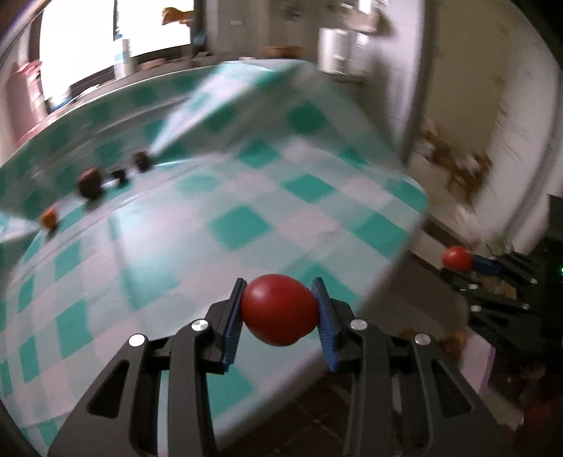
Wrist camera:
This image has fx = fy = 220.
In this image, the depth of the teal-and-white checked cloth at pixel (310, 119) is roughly 13.4in.
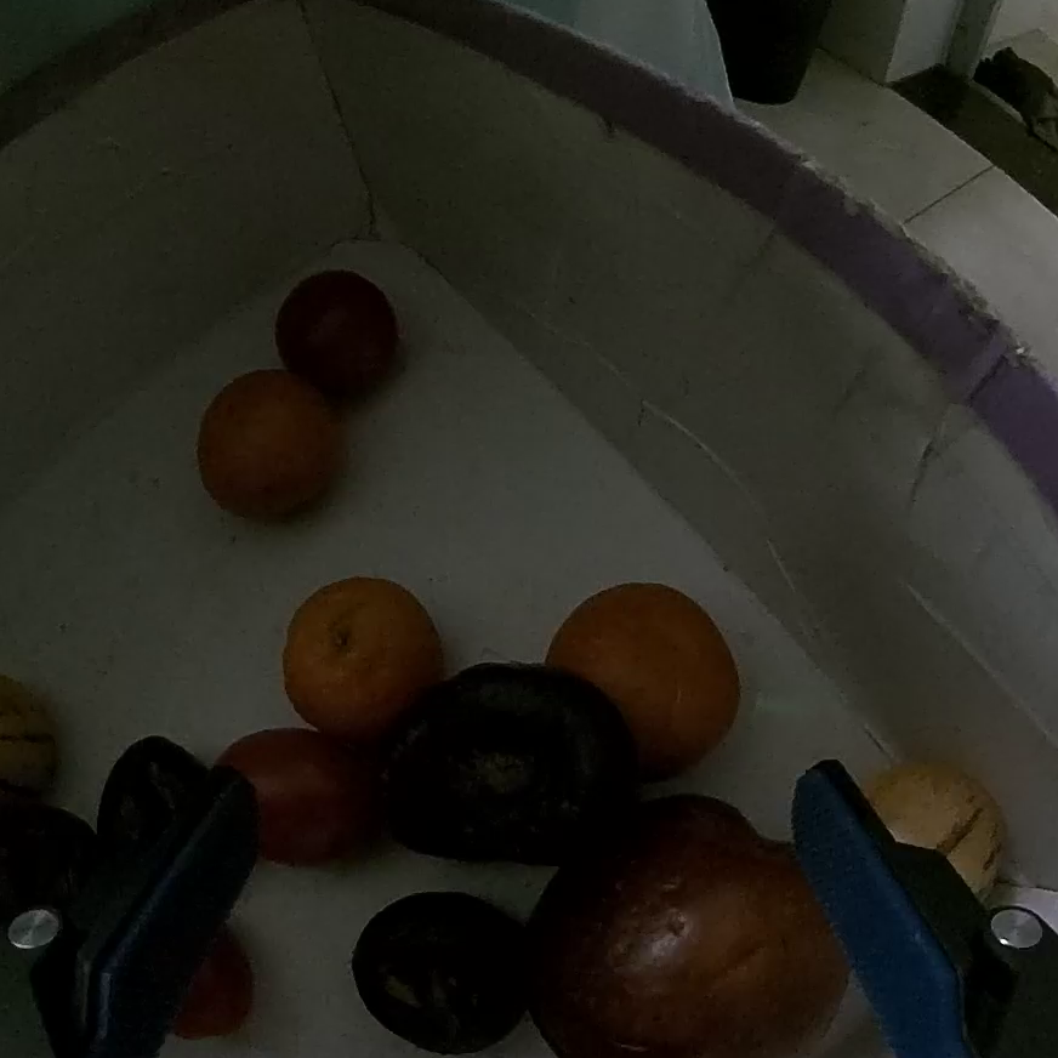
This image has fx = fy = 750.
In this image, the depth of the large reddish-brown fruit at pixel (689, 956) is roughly 4.5in.
